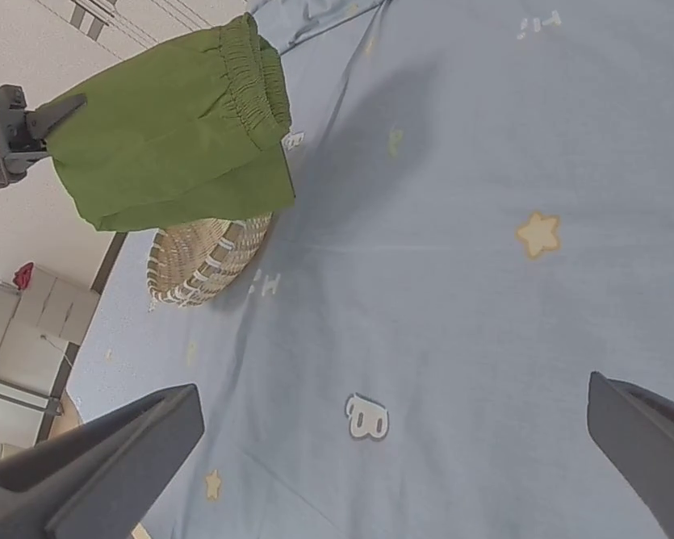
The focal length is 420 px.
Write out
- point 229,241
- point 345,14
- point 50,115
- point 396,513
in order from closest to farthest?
point 396,513 < point 50,115 < point 229,241 < point 345,14

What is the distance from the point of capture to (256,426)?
1.434 ft

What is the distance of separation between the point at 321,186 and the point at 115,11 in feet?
6.35

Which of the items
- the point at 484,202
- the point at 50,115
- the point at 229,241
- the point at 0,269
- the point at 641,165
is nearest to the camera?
the point at 641,165

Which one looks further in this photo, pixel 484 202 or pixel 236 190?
pixel 236 190

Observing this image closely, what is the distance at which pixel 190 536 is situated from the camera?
0.45 m

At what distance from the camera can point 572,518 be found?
203mm

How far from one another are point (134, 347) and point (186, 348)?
0.24 meters

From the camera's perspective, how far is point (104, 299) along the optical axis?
3.675ft

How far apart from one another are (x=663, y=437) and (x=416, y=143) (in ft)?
1.29

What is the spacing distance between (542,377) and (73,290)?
3.54 meters

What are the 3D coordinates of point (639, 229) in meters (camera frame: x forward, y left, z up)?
(0.227, -0.193, 0.019)

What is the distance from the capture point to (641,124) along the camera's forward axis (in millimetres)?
243

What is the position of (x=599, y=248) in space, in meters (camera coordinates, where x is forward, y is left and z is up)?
(0.245, -0.172, 0.009)

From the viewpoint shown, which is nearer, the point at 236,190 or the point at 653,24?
the point at 653,24

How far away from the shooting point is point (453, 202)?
35.6 cm

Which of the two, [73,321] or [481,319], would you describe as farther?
[73,321]

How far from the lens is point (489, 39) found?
15.58 inches

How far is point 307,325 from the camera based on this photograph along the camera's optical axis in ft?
1.44

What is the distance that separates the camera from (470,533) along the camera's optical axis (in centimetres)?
24.3

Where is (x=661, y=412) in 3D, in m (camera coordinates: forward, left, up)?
(0.070, -0.064, -0.032)

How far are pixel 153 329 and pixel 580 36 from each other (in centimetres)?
78.5
